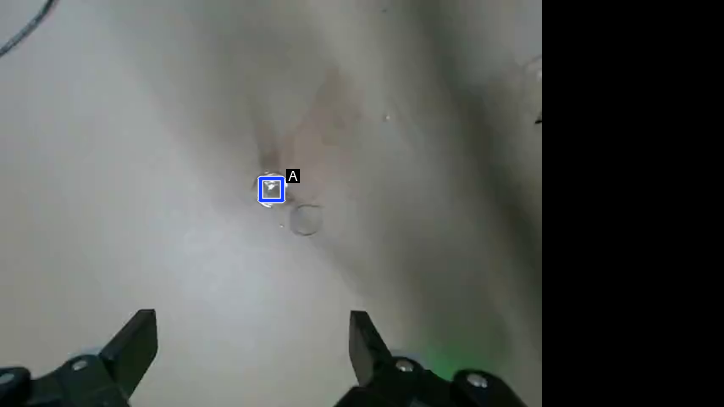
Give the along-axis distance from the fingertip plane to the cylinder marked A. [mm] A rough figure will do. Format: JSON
{"result_mm": 389}
